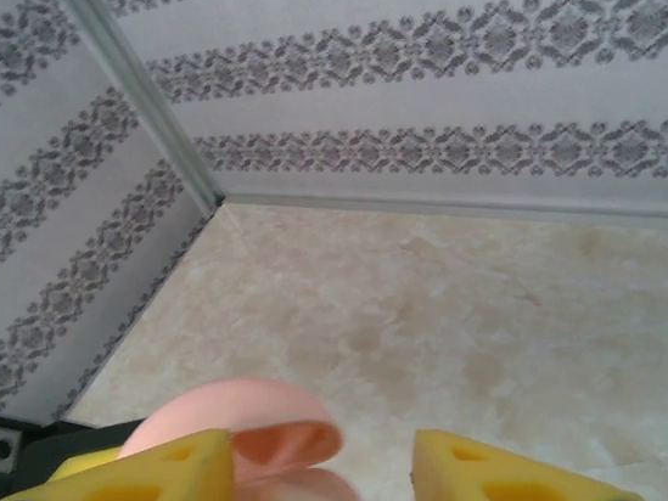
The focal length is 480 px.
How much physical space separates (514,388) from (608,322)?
0.112m

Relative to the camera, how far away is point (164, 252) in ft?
2.645

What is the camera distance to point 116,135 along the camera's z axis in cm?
70.9

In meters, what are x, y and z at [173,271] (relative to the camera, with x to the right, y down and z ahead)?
(-0.250, 0.034, 0.735)

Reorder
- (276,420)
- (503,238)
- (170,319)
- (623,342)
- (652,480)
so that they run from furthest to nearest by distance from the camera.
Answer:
(170,319), (503,238), (623,342), (652,480), (276,420)

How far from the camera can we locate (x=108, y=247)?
2.341 feet

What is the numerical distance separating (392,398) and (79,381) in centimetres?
48.7

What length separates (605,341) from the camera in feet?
1.463

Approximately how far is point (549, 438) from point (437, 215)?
309 millimetres

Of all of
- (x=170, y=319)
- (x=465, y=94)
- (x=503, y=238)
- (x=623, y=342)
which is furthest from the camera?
(x=170, y=319)

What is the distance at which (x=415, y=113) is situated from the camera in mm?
578

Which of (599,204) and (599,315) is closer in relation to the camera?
(599,315)

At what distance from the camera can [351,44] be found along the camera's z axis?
0.545m

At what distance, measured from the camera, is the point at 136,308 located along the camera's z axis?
2.516ft

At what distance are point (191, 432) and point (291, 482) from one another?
24 millimetres

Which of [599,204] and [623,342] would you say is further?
[599,204]

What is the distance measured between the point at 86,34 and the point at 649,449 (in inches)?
31.20

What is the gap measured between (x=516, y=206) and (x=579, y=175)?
0.079 meters

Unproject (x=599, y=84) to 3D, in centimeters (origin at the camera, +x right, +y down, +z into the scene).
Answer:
(25.2, -15.8, 46.8)

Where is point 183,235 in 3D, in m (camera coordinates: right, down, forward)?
(-0.266, -0.026, 0.838)

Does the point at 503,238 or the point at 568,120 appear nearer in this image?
the point at 568,120

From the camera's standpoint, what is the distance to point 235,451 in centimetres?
9.4

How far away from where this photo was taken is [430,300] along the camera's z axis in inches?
21.31
